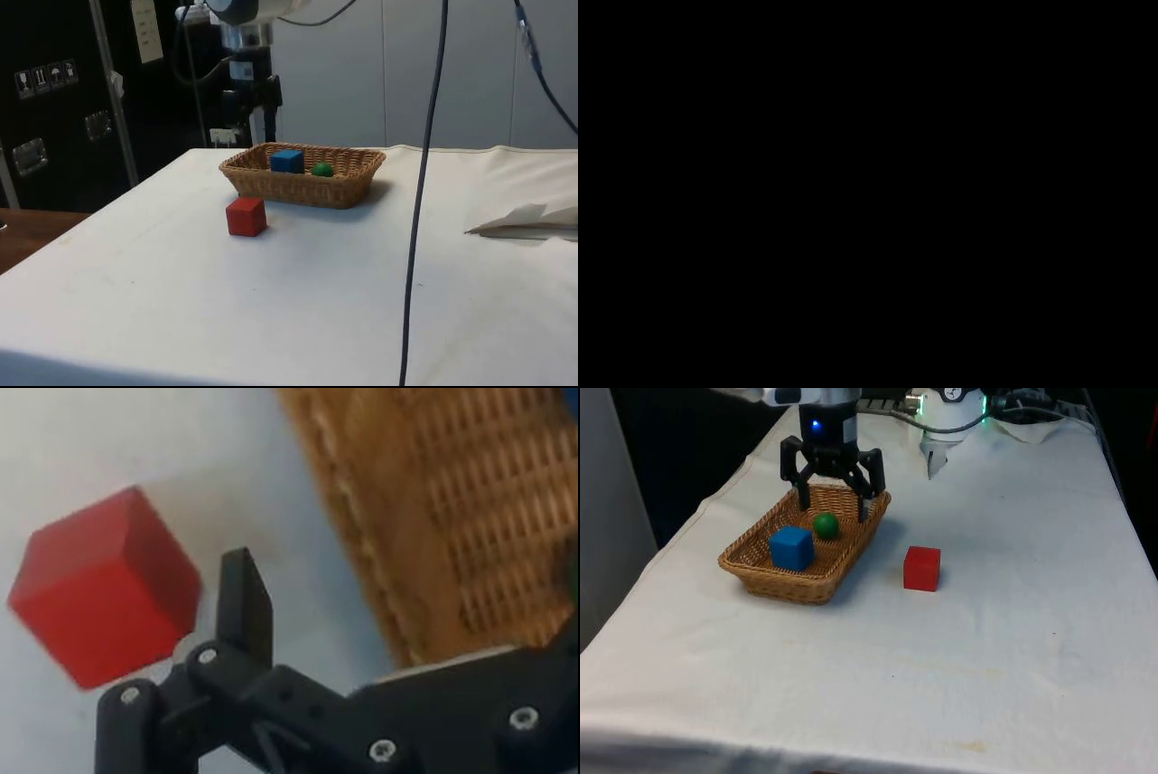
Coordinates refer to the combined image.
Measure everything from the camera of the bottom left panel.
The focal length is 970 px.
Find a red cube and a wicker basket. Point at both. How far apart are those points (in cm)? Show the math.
Red cube: pixel (104, 585), depth ~ 34.1 cm
Wicker basket: pixel (462, 494), depth ~ 36.2 cm
Gap across the image ~ 13.3 cm
Depth gap = 36.2 - 34.1 = 2.1 cm
Straight-line distance = sqrt(gap across the image**2 + depth gap**2) = sqrt(13.3**2 + 2.1**2) = 13.5 cm
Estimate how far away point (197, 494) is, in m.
0.376
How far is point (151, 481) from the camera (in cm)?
37.2
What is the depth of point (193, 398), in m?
0.351
